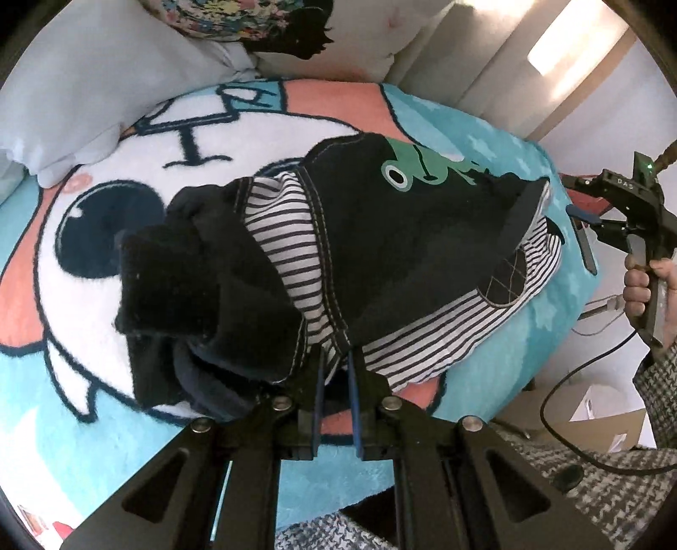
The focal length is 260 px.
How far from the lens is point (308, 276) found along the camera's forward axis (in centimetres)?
12.7

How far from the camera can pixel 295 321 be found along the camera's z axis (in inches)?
4.42

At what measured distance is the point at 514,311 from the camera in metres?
0.199

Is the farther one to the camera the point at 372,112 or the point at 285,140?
the point at 372,112

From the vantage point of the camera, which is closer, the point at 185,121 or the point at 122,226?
the point at 122,226

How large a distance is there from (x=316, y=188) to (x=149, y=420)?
6.31 inches

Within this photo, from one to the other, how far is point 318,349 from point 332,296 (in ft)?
0.092

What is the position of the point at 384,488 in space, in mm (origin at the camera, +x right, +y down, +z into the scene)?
(31, 130, 127)

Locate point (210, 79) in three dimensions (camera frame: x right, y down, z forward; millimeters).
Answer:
(-129, -211, 178)

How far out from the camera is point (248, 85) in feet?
0.665

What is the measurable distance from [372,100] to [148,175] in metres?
0.253

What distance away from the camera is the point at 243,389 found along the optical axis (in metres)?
0.101

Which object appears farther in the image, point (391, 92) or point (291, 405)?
point (391, 92)

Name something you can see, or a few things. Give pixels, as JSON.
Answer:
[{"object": "pale pillow", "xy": [85, 105]}, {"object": "pants", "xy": [381, 241]}, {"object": "cable", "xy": [542, 410]}, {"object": "patterned cushion", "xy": [237, 16]}]

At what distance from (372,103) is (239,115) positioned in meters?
0.155

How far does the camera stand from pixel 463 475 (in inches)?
1.96

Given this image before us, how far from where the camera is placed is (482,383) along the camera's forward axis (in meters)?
0.176

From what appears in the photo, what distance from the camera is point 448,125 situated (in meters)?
0.295
